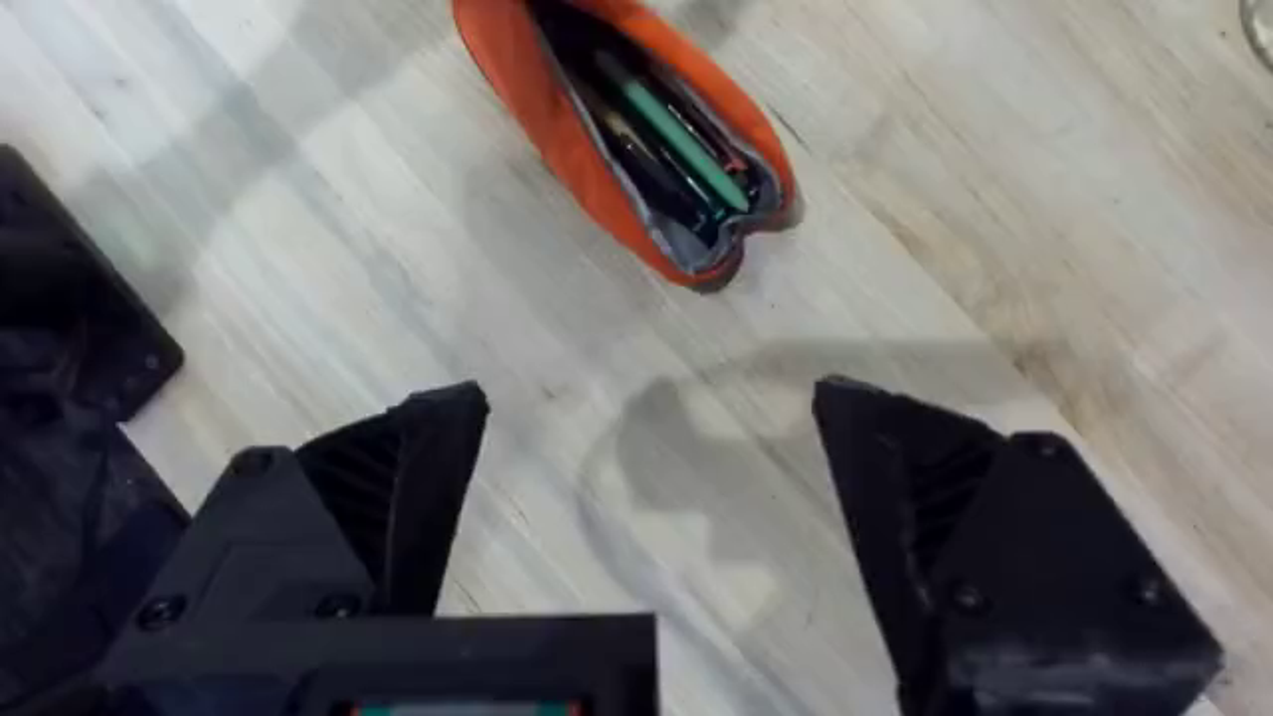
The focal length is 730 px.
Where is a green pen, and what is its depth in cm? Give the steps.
Location: (643, 100)
Edge pixels: (597, 52), (747, 212)
Apparent size = √((747 − 597)² + (212 − 52)²) = 219 px
Physical size ≈ 11.7 cm
Depth = focal length × physical size ÷ apparent size = 730 × 11.7 ÷ 219 = 39.0 cm
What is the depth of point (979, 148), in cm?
40.1
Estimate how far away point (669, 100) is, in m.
0.383
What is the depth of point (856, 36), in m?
0.409
